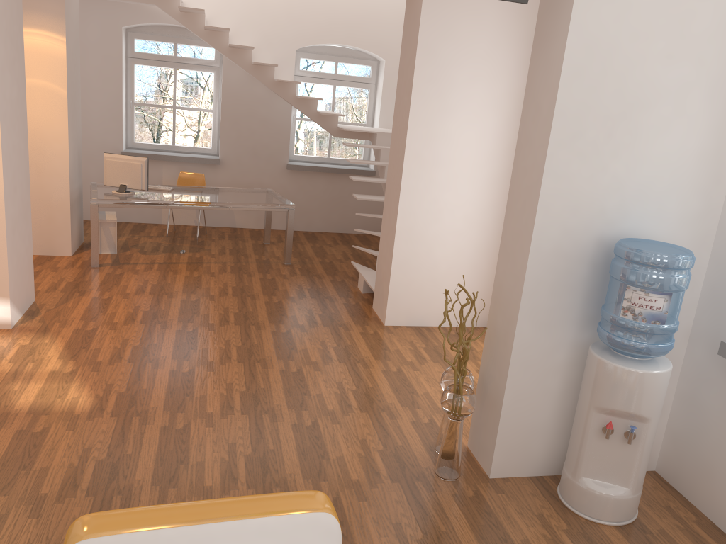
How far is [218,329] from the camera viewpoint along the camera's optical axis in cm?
546

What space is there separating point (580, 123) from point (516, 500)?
205 centimetres

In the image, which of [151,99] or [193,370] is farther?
[151,99]

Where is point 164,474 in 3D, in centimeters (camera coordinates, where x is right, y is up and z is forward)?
(-107, -109, 339)

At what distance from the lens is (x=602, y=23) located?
9.95ft

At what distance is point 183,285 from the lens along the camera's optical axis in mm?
6519

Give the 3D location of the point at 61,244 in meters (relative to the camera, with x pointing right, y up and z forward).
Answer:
(-3.38, 0.31, 7.04)

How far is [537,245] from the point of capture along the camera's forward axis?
330 cm

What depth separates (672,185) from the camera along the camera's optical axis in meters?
3.37

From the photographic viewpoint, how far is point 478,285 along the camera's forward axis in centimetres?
605

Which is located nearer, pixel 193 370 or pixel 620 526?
pixel 620 526

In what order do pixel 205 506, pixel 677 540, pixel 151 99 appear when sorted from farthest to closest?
pixel 151 99 → pixel 677 540 → pixel 205 506

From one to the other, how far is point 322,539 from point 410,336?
11.8 ft

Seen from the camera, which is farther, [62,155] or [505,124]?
[62,155]

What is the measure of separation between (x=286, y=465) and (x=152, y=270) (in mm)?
3977

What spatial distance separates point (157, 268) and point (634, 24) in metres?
5.47

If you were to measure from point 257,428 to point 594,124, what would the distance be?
2.64 m

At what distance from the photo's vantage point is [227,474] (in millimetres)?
3446

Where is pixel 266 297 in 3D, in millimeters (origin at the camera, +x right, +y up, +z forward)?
(-984, -263, 6392)

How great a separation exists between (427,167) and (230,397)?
266cm

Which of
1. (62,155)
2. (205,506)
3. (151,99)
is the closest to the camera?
(205,506)

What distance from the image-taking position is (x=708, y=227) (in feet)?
11.5

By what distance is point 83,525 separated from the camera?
6.62ft
